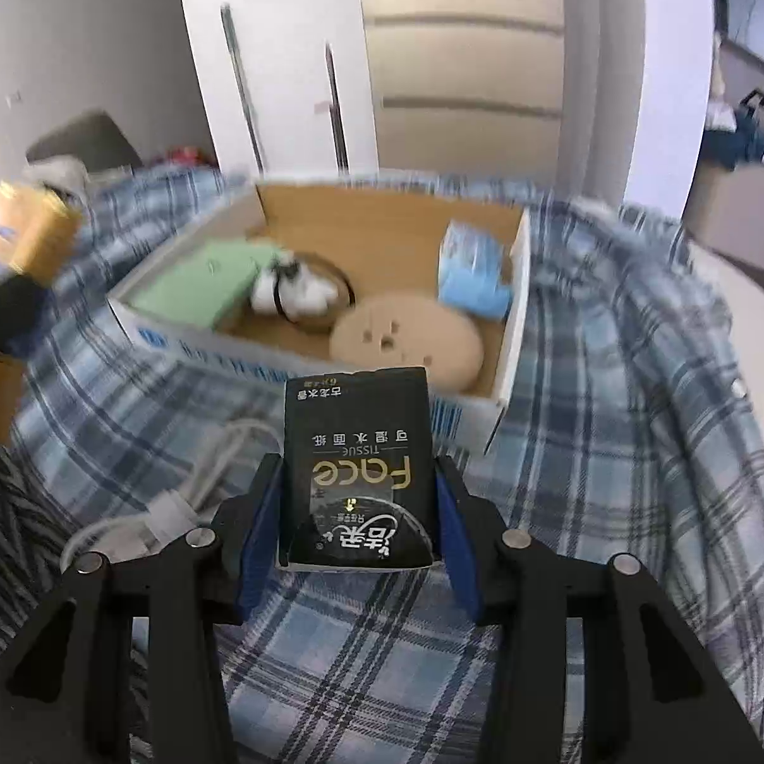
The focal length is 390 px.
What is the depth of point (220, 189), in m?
0.436
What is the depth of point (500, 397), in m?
0.144
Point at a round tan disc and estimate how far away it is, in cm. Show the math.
Location: (391, 328)
Edges: (342, 316), (482, 356)
Apparent size = sqrt((482 - 342)^2 + (356 - 316)^2) = 146 px
Real size ≈ 8.1 cm
Depth = focal length * real size / apparent size = 390 * 8.1 / 146 = 21.6 cm
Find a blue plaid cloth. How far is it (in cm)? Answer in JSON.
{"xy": [626, 443], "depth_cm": 16.2}
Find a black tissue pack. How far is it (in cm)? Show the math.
Location: (359, 468)
Edges: (284, 469), (433, 469)
Apparent size = 433 - 284 = 149 px
Real size ≈ 4.3 cm
Depth = focal length * real size / apparent size = 390 * 4.3 / 149 = 11.3 cm
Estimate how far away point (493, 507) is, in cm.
8.8
